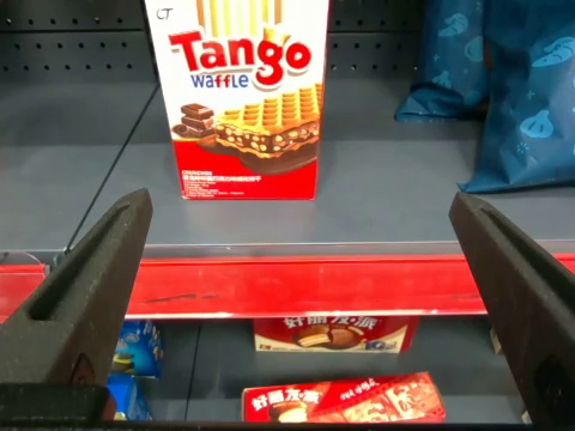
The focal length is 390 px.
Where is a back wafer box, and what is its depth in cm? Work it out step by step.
Position in the image: (399, 399)
Endpoints: (242, 397), (440, 397)
Apparent span = 440 - 242 = 198 px
True span ≈ 25.6 cm
Depth = focal length × true span / apparent span = 390 × 25.6 / 198 = 50.4 cm
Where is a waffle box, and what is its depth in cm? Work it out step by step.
Position in the image: (238, 47)
Endpoints: (163, 99), (322, 99)
Apparent span = 322 - 163 = 159 px
True span ≈ 10.6 cm
Depth = focal length × true span / apparent span = 390 × 10.6 / 159 = 26.0 cm
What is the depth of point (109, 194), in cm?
30.4
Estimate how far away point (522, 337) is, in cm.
8.8
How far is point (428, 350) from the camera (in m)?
0.654
